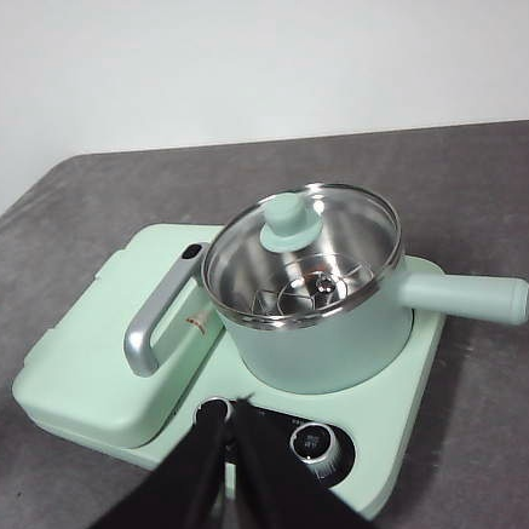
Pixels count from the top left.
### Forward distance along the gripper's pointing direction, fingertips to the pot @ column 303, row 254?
Approx. 295 millimetres.

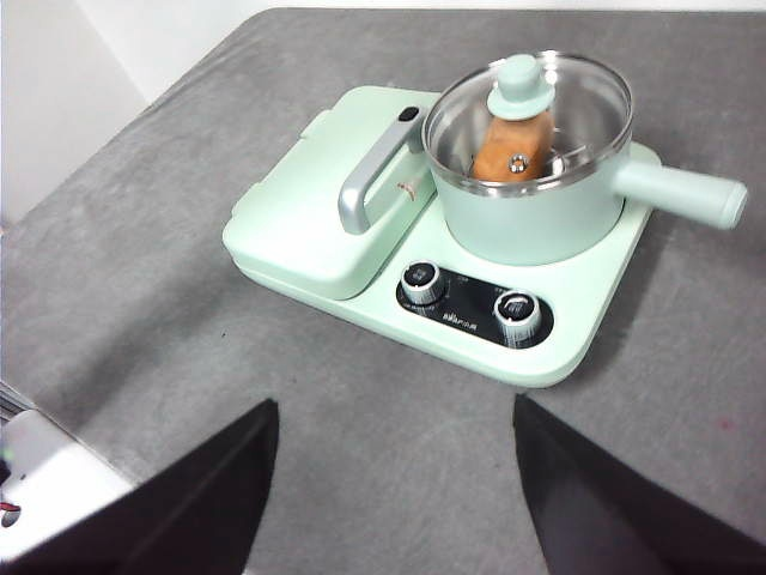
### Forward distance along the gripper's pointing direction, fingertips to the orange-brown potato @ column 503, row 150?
Approx. 322 millimetres.

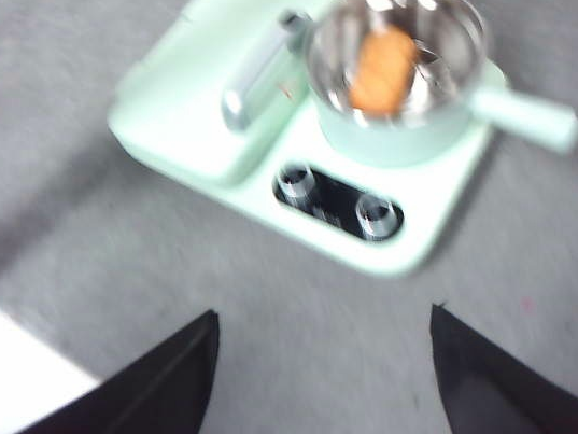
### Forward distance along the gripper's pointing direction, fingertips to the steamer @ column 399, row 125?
Approx. 285 millimetres.

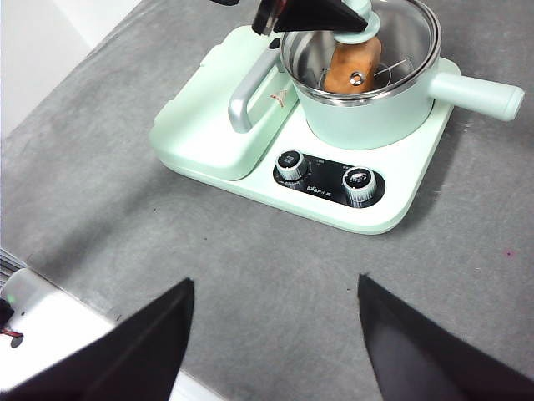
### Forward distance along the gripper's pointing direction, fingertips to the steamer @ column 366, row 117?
Approx. 286 millimetres.

